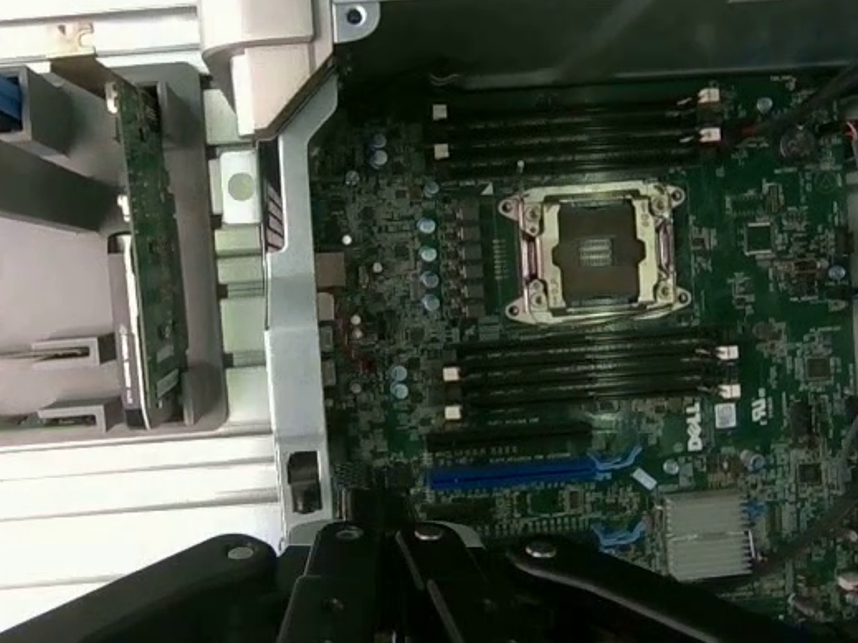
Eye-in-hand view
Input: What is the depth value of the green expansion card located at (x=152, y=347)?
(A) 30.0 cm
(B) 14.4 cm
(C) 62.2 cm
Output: A
